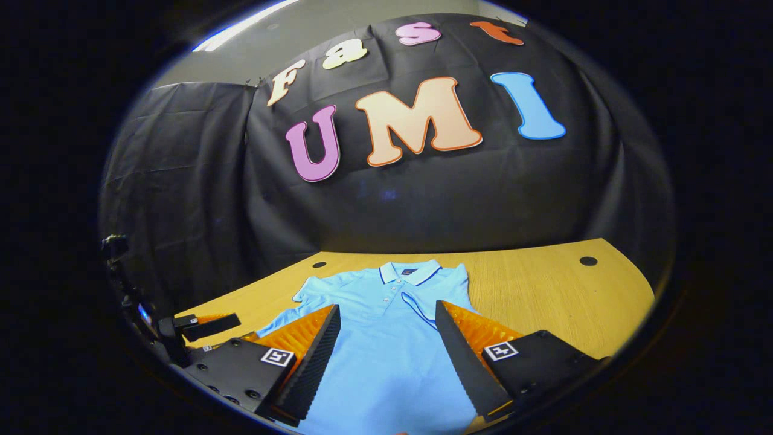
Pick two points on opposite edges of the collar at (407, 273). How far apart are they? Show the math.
Physical span ≈ 14.7 cm
Opposite edges: (381, 275), (437, 271)
Apparent span = sqrt((437 - 381)^2 + (275 - 271)^2) = 56 px
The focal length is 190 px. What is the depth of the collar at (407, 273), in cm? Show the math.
Depth = focal length * physical span / apparent span = 190 * 14.7 / 56 = 49.9 cm
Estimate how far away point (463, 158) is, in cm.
49.5
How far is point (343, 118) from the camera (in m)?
0.59
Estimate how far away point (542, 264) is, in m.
0.37
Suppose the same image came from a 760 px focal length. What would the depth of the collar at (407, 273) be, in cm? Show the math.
Depth = focal length * physical span / apparent span = 760 * 14.7 / 56 = 199.5 cm
